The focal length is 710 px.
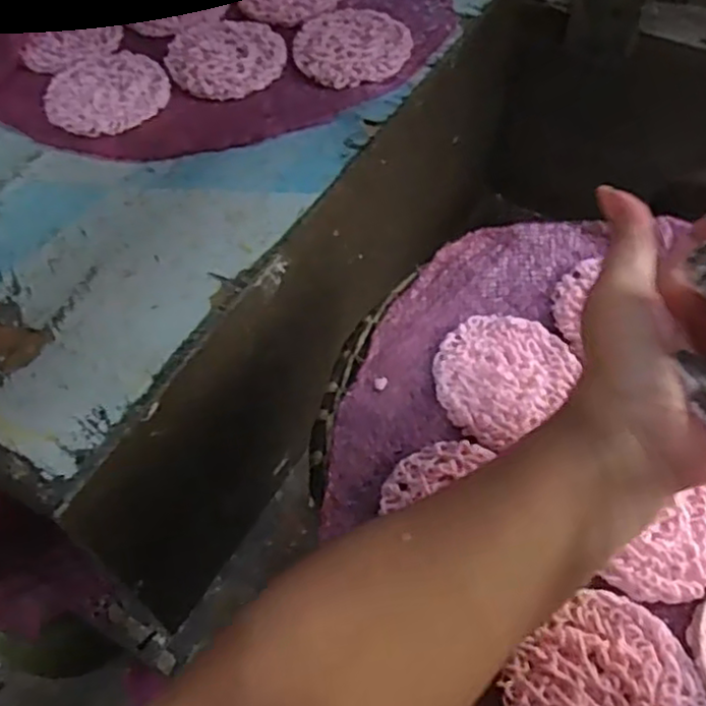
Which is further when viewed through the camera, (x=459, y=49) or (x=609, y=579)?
(x=459, y=49)

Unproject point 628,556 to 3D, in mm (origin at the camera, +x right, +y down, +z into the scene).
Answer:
(124, 92, 320)

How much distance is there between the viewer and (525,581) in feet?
0.801

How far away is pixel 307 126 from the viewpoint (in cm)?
44.9

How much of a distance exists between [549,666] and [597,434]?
0.104 metres

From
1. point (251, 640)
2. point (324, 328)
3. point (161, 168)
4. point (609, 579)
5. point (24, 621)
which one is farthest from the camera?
point (24, 621)

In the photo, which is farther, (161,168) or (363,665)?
(161,168)

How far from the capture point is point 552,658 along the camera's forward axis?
0.296 meters

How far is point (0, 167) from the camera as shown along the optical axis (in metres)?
0.433

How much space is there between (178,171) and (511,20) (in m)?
0.316

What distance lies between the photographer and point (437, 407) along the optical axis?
369mm

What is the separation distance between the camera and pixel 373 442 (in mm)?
353

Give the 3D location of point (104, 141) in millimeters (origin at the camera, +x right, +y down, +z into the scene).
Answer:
(-156, -132, 443)

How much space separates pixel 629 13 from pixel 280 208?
0.402m

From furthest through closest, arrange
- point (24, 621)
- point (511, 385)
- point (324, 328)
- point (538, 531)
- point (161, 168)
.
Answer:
1. point (24, 621)
2. point (324, 328)
3. point (161, 168)
4. point (511, 385)
5. point (538, 531)

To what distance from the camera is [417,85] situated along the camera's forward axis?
1.535ft

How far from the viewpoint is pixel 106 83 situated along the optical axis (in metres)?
0.461

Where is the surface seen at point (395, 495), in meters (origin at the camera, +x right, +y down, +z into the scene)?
(0.020, 0.067, 0.332)

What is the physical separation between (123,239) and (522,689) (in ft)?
0.992

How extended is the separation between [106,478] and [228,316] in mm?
100

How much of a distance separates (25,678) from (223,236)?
3.591 ft

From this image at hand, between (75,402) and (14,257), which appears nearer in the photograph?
(75,402)

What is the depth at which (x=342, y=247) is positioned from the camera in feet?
1.525
